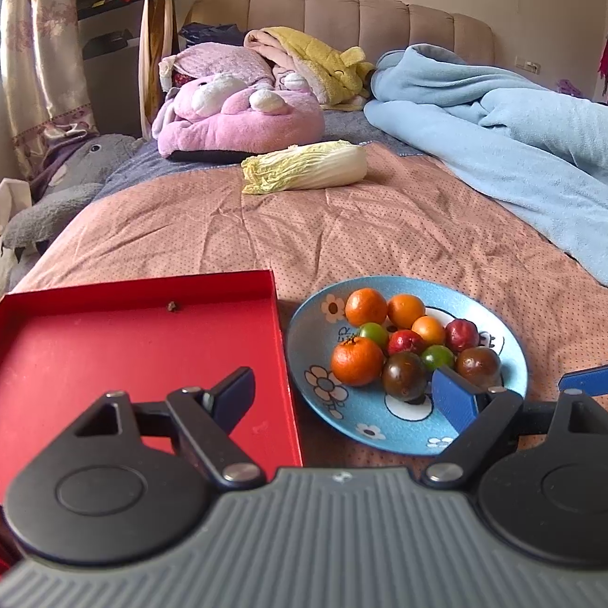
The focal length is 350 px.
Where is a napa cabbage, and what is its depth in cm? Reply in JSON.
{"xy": [306, 166], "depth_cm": 53.0}
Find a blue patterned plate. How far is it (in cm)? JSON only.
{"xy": [371, 420], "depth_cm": 24.2}
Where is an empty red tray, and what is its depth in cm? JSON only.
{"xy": [104, 346], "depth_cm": 26.6}
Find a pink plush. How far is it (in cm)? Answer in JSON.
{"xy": [241, 117], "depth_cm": 59.0}
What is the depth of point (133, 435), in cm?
6.7
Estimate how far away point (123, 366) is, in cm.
25.3
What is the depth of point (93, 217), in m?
0.446
